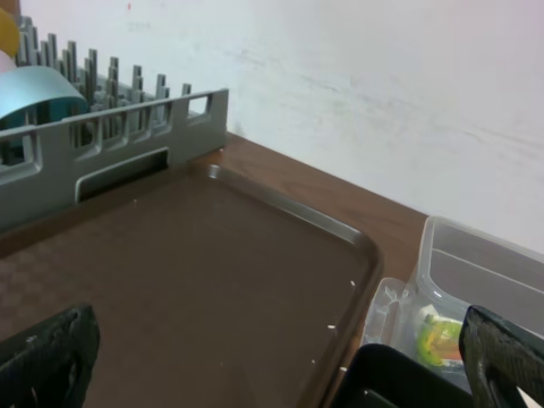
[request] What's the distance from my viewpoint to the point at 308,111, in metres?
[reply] 0.627 m.
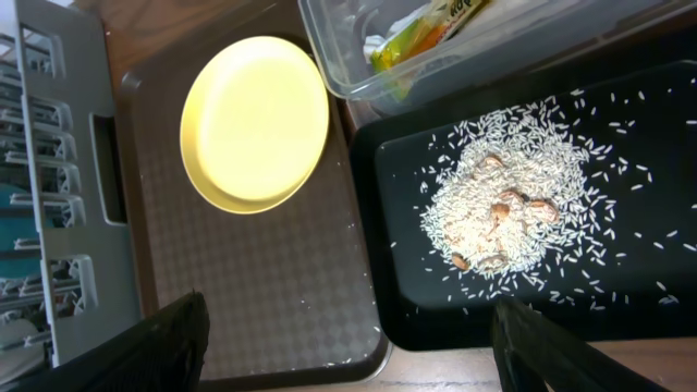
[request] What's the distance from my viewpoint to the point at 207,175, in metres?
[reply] 0.396 m.
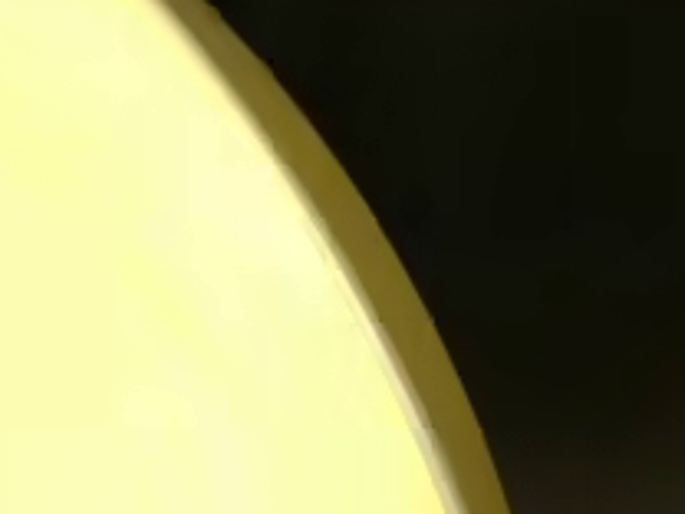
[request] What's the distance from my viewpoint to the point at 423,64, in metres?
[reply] 0.339 m.
